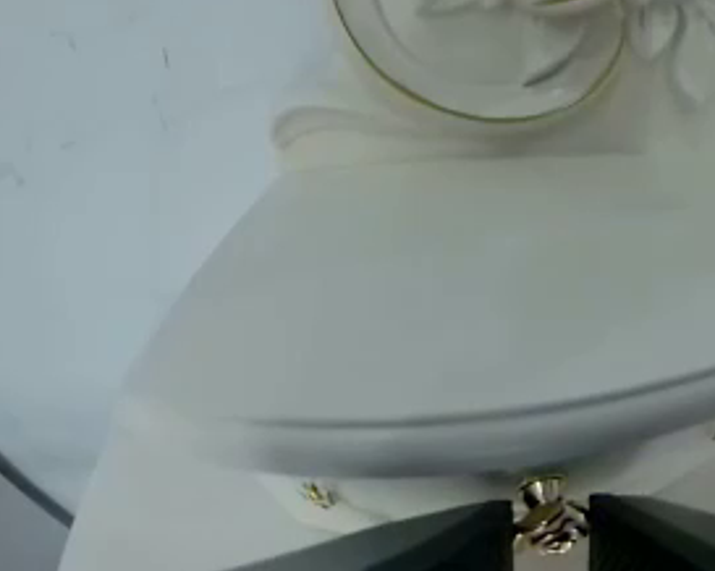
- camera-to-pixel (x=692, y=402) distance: 2 inches.
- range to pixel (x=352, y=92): 6 inches.
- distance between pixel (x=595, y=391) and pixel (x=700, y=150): 6 inches.
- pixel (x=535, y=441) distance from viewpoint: 3 inches.
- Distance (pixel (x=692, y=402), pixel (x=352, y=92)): 6 inches.
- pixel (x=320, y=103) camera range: 6 inches.
